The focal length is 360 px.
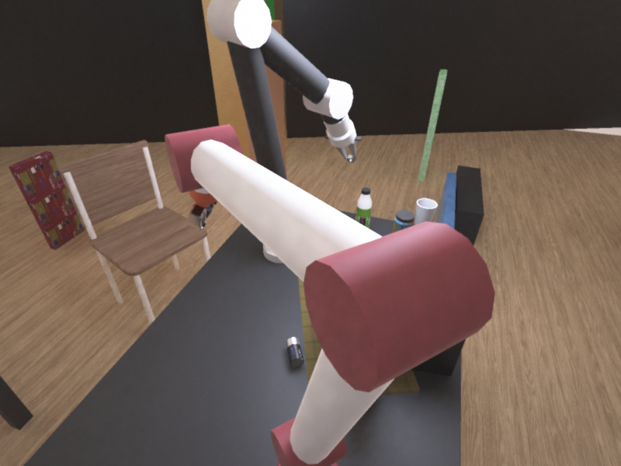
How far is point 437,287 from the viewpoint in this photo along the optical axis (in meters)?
0.212

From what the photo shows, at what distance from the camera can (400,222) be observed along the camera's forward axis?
1133 millimetres

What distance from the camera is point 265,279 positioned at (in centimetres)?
109.4

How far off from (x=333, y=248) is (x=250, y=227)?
0.431 ft

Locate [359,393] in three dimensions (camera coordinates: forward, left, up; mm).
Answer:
(297, -40, -131)

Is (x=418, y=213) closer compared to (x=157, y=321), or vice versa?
(x=157, y=321)

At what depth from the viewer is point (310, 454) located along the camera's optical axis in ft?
1.614

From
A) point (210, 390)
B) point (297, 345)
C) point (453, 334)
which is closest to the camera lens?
point (453, 334)

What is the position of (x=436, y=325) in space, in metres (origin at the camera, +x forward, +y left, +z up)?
(0.210, -0.073, -0.054)

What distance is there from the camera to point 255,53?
2.584ft

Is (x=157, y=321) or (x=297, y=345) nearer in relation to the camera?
(x=297, y=345)

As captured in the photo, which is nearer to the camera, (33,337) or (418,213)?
(418,213)

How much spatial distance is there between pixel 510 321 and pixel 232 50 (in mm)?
1964

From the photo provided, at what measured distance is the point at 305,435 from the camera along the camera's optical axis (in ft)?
1.472

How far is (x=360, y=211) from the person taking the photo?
1260 millimetres

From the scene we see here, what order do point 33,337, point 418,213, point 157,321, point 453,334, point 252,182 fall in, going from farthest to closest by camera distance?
point 33,337 → point 418,213 → point 157,321 → point 252,182 → point 453,334

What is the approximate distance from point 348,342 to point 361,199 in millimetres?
1049

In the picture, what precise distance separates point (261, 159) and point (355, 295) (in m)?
0.808

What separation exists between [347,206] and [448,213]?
3.039 ft

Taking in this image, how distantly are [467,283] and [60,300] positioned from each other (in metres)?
2.452

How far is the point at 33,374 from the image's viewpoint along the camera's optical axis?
1.711 m

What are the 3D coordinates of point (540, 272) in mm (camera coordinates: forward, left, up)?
(2329, -1476, -256)

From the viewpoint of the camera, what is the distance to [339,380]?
0.975 ft
